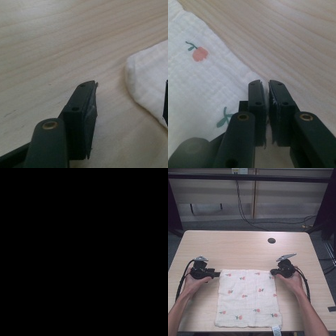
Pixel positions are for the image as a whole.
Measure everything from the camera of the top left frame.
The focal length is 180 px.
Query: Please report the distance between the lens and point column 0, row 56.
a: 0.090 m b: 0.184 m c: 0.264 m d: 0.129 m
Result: d
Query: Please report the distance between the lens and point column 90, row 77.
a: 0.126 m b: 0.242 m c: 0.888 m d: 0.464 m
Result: a
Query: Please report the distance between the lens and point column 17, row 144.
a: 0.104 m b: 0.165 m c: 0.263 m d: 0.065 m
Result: a
